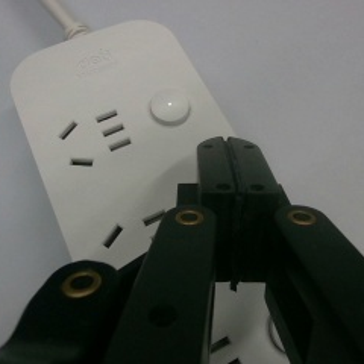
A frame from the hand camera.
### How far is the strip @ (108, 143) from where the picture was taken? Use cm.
11.8 centimetres

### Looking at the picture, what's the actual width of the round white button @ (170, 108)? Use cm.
1.5 centimetres

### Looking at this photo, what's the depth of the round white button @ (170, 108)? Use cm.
12.3 centimetres

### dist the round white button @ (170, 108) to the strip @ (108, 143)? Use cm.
2.6 centimetres

